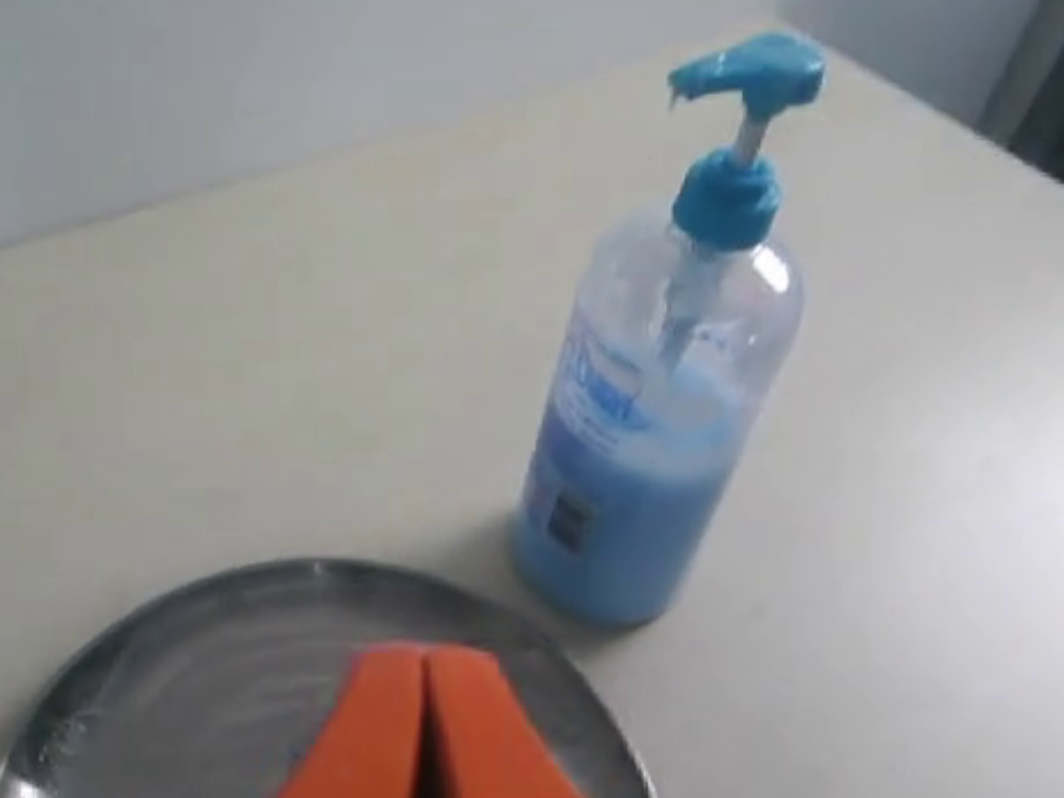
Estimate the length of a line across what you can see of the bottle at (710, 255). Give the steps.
Actual size ~ 26.4 cm
Endpoints: (559, 608), (802, 41)
Size in the image = sqrt((802 - 559)**2 + (608 - 41)**2) = 617 px
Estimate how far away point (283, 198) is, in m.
0.733
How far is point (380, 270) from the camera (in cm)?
69.4
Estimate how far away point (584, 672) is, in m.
0.508
